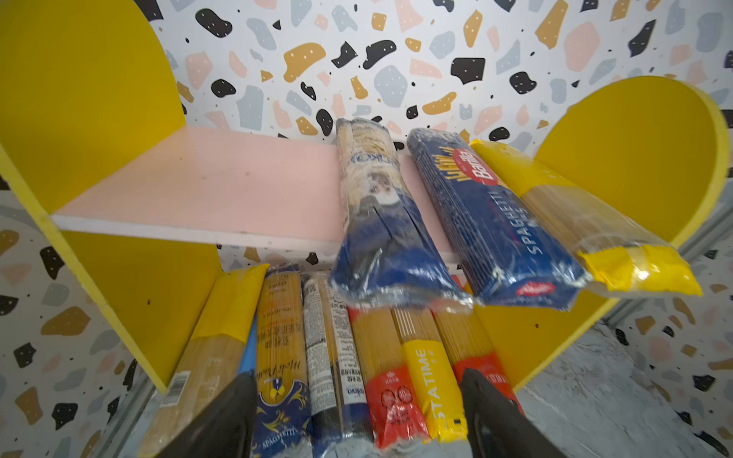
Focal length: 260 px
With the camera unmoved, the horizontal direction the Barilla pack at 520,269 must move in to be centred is left.
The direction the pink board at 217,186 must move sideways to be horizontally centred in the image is right.
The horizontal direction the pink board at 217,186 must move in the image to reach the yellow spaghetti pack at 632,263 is right.
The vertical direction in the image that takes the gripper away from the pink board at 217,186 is down.
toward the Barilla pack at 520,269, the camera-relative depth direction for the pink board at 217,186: closer
